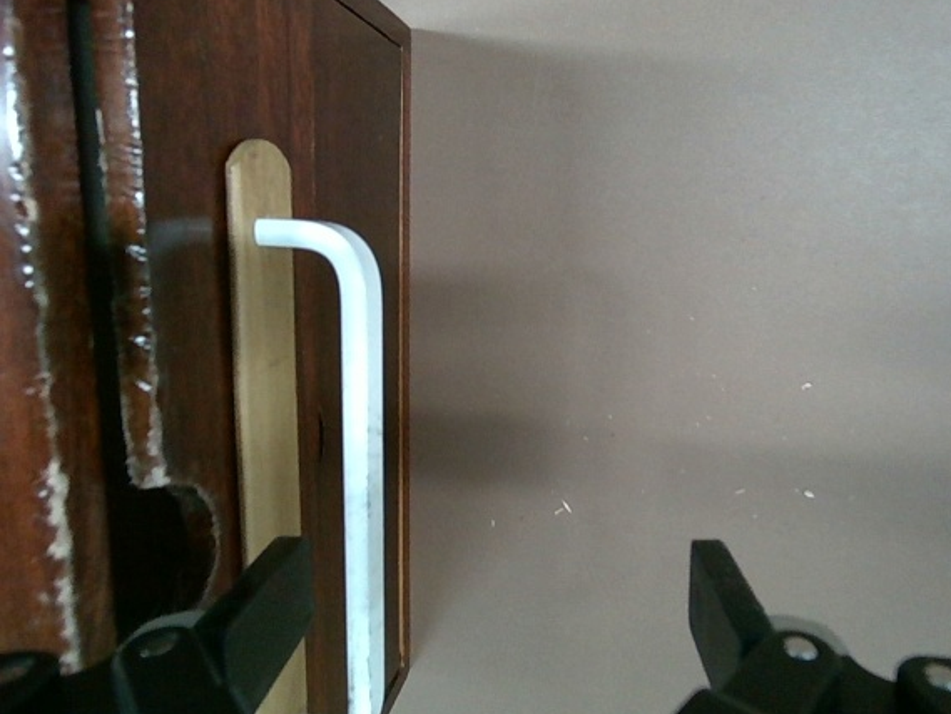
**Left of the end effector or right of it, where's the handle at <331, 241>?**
left

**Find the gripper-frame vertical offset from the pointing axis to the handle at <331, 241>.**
up 84 millimetres

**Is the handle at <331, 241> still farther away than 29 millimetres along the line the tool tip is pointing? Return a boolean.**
false

